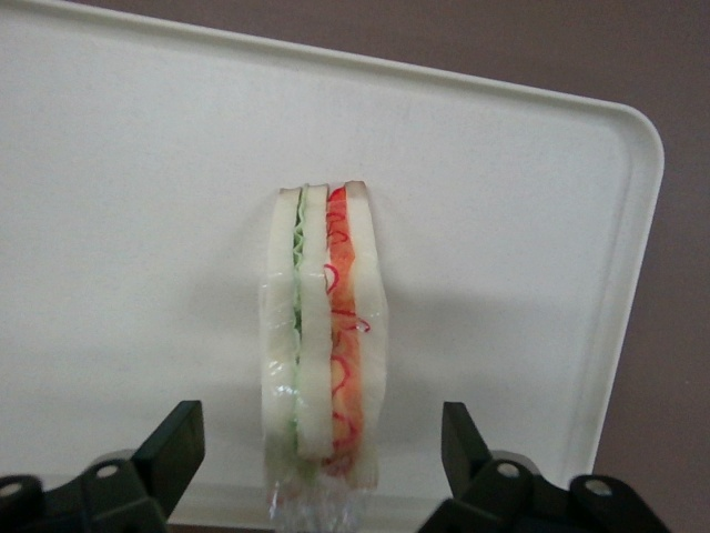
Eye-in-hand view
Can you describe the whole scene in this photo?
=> A wrapped sandwich with white bread, a green filling and an orange-red filling lies on a white tray. The tray rests on a plain brownish surface. Two black gripper fingers reach in from the bottom corners of the view.
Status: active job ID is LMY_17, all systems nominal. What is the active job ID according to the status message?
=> The active job ID is LMY_17.
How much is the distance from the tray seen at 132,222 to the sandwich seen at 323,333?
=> 0.129 m
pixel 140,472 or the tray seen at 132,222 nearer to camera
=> Pixel 140,472
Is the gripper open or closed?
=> It is open.
